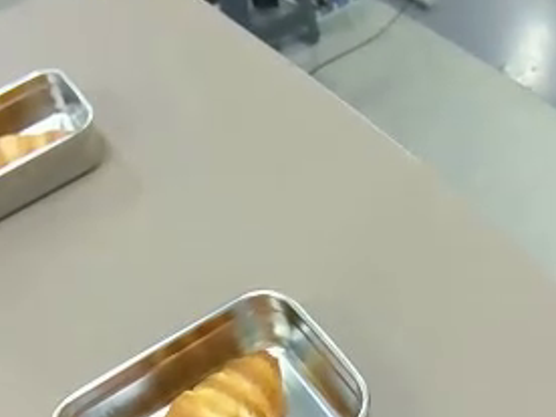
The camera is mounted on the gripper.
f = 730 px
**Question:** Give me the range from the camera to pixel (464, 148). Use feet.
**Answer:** 6.2 feet.

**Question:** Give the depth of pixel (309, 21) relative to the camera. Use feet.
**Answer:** 7.2 feet.

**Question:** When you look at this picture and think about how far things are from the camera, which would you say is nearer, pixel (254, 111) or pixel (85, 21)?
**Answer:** Pixel (254, 111).

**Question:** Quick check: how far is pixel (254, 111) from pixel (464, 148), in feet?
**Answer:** 4.2 feet.

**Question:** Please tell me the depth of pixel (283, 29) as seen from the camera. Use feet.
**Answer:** 7.1 feet.

